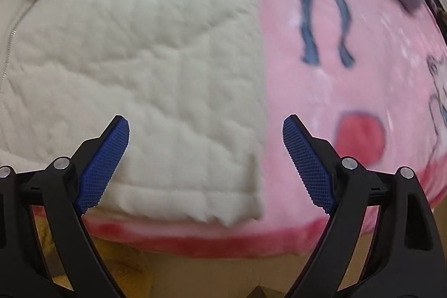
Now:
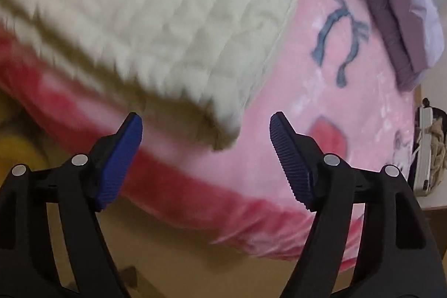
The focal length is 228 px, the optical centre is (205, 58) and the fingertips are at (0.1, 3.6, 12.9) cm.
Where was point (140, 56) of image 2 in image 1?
[136, 193]
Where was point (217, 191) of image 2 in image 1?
[272, 235]
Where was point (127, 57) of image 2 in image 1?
[126, 198]
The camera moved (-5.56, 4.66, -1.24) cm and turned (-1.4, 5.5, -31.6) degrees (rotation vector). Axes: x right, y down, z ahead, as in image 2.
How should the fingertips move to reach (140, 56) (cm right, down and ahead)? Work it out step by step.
Same point in image 1: (136, 193)
Lens distortion: too large to triangulate
Depth by eye: about 14.7 cm
Right of the camera = (x - centre x) * depth / focal length = (140 - 205) * 14.7 / 228 = -4.2 cm
Down from the camera = (y - centre y) * depth / focal length = (56 - 58) * 14.7 / 228 = -0.1 cm
Offset = (right, down, depth) - fingertips = (-4.2, -0.1, 14.7) - (0.1, 3.6, 12.9) = (-4.3, -3.7, 1.8) cm
Between the fingers? no
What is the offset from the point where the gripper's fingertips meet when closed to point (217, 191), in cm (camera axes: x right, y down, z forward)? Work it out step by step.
Same point in image 1: (272, 235)
Lens distortion: too large to triangulate
Depth by eye: about 17.0 cm
Right of the camera: about 1.1 cm
Down from the camera: about 11.3 cm
Offset = (right, down, depth) - fingertips = (1.1, 11.3, 17.0) - (0.1, 3.6, 12.9) = (1.0, 7.7, 4.1) cm
Between the fingers? no
